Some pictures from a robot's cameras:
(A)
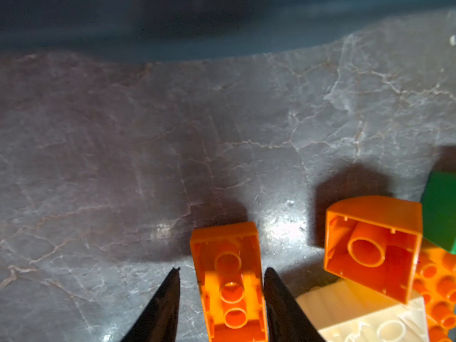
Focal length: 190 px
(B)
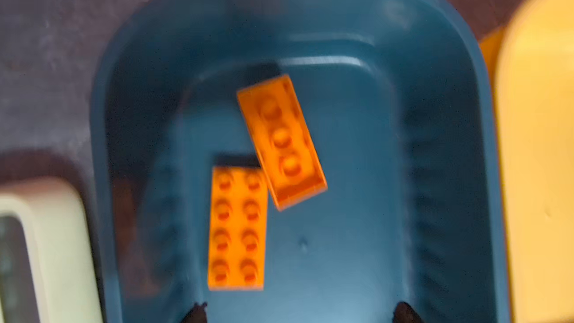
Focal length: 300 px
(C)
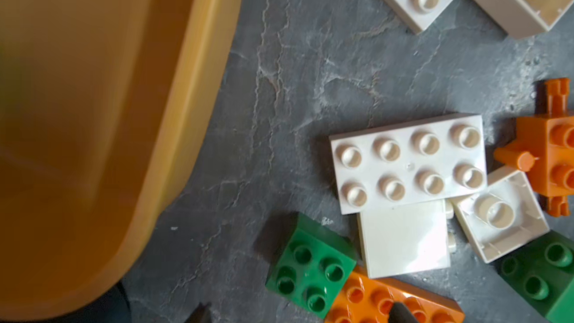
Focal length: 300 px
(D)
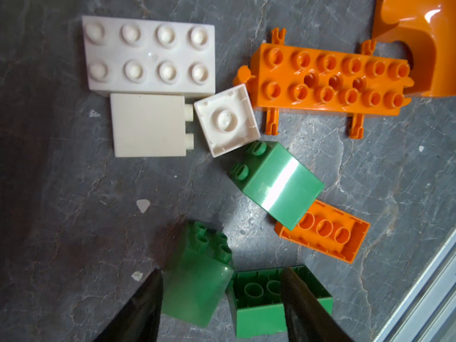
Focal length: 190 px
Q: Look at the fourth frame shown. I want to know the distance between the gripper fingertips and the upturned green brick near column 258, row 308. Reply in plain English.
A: About 42 millimetres straight-line.
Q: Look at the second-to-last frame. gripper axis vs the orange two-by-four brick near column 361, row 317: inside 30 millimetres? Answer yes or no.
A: No
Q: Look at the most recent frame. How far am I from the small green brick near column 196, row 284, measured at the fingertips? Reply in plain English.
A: That's about 21 millimetres.
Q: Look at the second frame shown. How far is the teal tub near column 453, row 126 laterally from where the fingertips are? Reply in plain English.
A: Something like 75 millimetres to the right.
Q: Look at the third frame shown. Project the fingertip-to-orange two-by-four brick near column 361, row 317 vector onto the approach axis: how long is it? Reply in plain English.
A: Approx. 36 millimetres.
